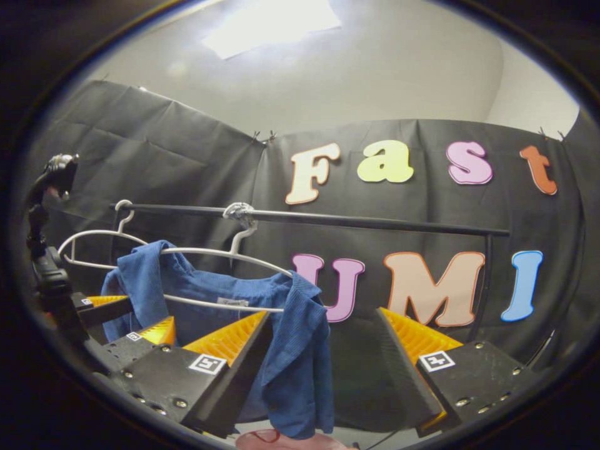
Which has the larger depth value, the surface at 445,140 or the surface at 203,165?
surface at 203,165
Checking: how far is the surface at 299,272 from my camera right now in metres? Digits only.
0.812
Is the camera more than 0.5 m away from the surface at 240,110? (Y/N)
Y
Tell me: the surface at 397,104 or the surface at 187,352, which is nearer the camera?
surface at 187,352
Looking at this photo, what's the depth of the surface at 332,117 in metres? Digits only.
1.073
